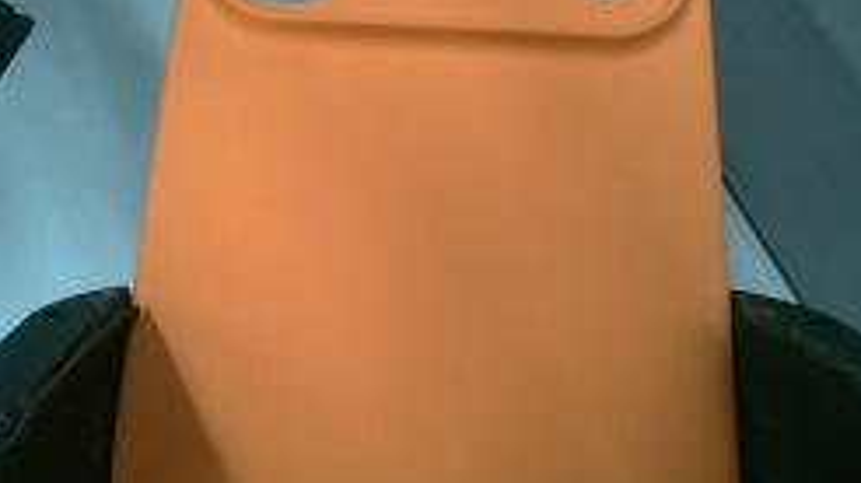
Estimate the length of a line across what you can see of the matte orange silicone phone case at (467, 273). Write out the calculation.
Actual size ≈ 6.4 cm
Endpoints: (141, 273), (722, 273)
Size in pixels = 722 − 141 = 581 px
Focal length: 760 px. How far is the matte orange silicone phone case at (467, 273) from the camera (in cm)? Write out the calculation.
Distance = focal length × actual size ÷ size in pixels = 760 × 6.4 ÷ 581 = 8.4 cm
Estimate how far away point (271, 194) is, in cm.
8.7
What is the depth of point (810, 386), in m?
0.071
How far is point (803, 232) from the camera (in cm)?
16.1
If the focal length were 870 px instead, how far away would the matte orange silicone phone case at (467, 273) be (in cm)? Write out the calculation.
Distance = focal length × actual size ÷ size in pixels = 870 × 6.4 ÷ 581 = 9.6 cm
